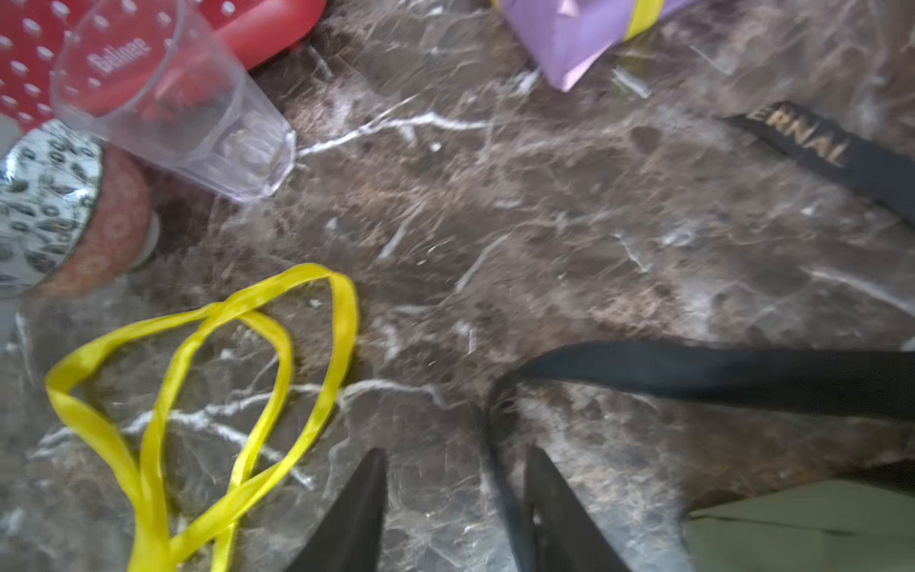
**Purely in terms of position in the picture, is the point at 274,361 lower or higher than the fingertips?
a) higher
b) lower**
a)

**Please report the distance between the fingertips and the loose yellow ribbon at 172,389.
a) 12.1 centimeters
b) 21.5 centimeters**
b)

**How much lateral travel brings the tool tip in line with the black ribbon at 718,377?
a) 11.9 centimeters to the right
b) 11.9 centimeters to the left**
a)

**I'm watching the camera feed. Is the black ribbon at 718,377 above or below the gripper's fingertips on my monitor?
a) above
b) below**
a)

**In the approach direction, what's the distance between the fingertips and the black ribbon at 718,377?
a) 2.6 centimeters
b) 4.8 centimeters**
b)

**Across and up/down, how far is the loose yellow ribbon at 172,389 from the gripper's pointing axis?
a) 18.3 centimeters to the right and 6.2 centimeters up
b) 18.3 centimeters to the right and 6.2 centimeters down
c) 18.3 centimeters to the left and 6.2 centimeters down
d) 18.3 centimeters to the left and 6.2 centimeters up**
c)

